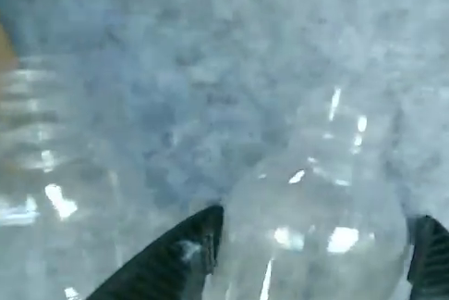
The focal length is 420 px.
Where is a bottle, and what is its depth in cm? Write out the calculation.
Position in the image: (307, 215)
Endpoints: (226, 210), (408, 248)
Size in pixels = sqrt((408 - 226)^2 + (248 - 210)^2) = 186 px
True size: about 5.2 cm
Distance from the camera = focal length * true size / size in pixels = 420 * 5.2 / 186 = 11.7 cm
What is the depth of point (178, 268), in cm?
9.7
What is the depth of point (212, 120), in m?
0.109
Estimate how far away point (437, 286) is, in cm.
9.2
